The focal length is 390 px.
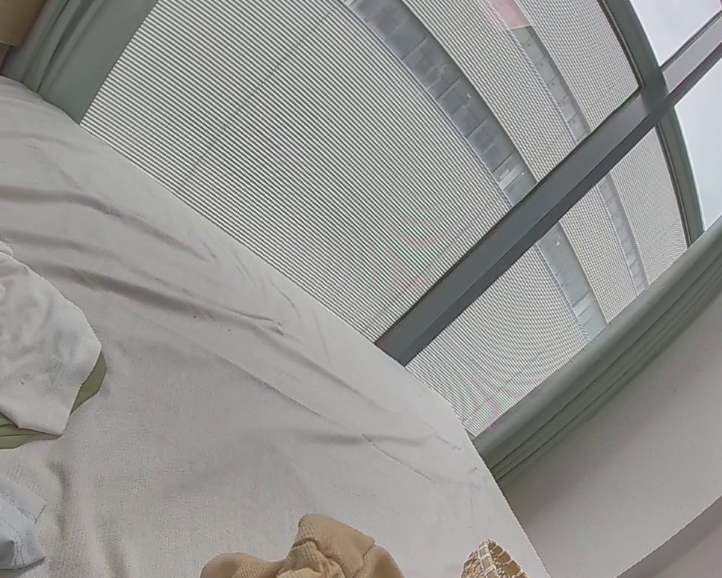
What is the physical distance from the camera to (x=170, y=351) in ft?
1.459

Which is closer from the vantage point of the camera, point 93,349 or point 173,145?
point 93,349

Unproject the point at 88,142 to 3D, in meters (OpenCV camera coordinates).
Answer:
(-0.643, -0.395, 0.821)

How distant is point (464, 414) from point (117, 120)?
1756mm

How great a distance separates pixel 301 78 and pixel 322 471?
1.089 metres

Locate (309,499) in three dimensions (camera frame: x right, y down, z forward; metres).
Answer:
(-0.061, 0.251, 0.415)

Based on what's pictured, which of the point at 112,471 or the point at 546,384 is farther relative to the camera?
the point at 546,384

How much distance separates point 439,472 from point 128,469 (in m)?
0.742

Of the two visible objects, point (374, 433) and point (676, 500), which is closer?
point (374, 433)

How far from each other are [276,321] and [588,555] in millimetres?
1778

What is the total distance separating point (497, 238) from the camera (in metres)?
1.490

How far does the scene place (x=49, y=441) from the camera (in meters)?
0.232

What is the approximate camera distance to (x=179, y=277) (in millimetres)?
618

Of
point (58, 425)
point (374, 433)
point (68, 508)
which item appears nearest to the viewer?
point (68, 508)

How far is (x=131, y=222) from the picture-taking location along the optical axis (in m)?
0.655

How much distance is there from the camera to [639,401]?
1683mm

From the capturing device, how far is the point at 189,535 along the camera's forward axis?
0.848 feet

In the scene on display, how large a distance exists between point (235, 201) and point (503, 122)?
0.953m

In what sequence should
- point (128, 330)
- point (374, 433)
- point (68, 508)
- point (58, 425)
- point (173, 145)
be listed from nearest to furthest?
1. point (68, 508)
2. point (58, 425)
3. point (128, 330)
4. point (374, 433)
5. point (173, 145)

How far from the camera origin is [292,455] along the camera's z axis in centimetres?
46.2

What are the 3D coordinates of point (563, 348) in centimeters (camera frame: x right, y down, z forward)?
(96.3, 24.2, 171.4)

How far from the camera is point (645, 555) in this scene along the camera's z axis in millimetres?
1223

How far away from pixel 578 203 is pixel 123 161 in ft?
5.028
